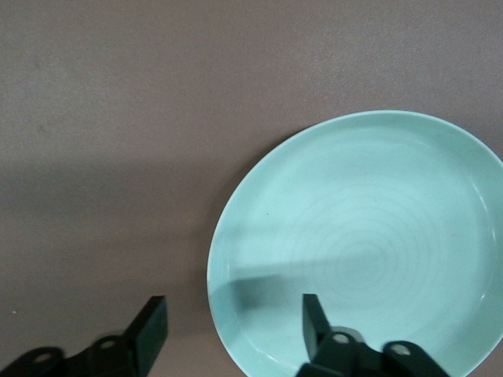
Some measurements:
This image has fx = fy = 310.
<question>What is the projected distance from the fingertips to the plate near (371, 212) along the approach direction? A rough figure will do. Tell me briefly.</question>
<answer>21 millimetres.</answer>
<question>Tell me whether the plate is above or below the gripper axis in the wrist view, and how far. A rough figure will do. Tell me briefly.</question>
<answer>48 millimetres up in the tool frame.</answer>
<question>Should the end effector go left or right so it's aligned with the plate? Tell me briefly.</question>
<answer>Right for the plate.</answer>
